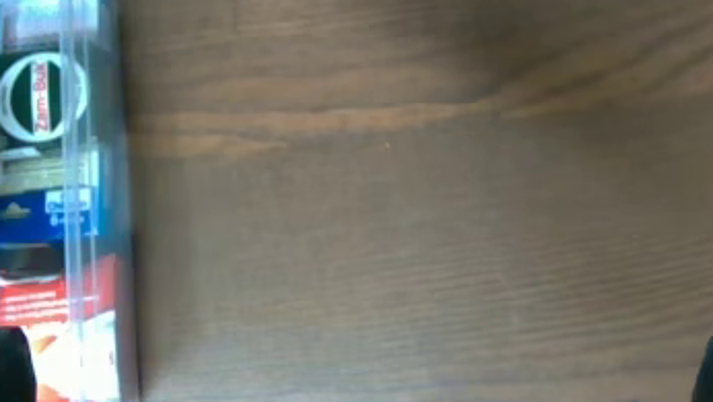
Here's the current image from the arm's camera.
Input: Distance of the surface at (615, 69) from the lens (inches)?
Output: About 17.1in
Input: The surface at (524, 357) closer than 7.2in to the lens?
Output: Nope
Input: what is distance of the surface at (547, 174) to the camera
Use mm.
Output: About 425mm
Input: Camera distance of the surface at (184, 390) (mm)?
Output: About 415mm
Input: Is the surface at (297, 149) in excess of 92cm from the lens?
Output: Nope
